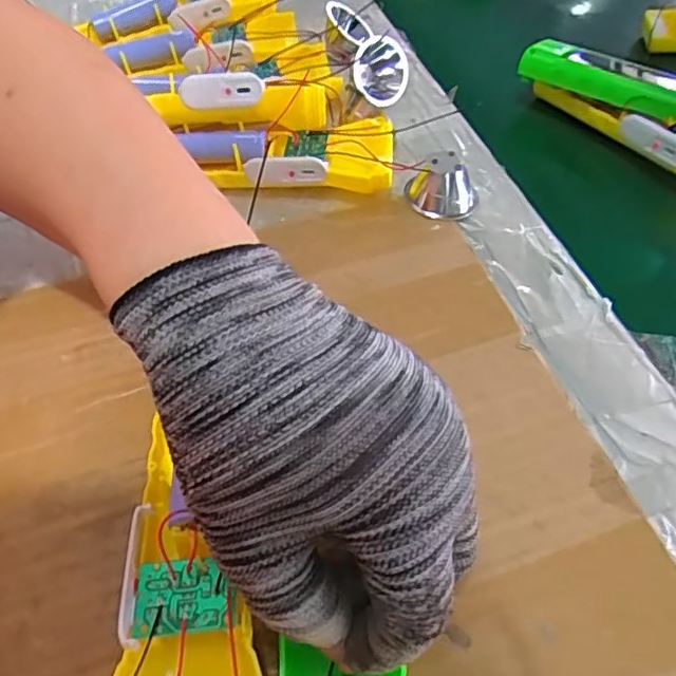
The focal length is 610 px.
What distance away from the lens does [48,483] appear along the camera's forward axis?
26.9 centimetres

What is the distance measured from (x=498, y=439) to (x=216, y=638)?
142 millimetres

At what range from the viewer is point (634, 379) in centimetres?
29.6

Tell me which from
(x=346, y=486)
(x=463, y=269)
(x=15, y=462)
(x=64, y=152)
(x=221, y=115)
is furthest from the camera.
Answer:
(x=221, y=115)

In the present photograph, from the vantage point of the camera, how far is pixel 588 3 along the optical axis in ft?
3.208

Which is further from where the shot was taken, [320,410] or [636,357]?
[636,357]

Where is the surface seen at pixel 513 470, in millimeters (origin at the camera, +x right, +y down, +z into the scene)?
(76, 57, 265)

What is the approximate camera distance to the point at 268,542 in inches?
6.60

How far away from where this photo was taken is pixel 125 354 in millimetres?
307

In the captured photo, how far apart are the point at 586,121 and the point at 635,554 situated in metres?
0.285

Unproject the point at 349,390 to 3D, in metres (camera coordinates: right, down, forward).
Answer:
(0.003, 0.014, 0.166)

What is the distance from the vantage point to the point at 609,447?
276mm

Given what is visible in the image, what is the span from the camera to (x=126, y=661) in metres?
0.203

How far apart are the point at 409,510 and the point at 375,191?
0.813ft

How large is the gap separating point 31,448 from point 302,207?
199 millimetres

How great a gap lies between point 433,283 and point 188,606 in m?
0.196

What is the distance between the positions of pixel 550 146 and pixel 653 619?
1.090 ft

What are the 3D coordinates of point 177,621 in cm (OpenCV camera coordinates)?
(-5.4, 9.6, 20.9)

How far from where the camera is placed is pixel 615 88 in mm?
380

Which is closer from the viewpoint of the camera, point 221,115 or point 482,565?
point 482,565

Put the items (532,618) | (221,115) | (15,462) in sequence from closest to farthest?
(532,618), (15,462), (221,115)

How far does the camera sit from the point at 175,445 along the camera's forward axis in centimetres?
17.2
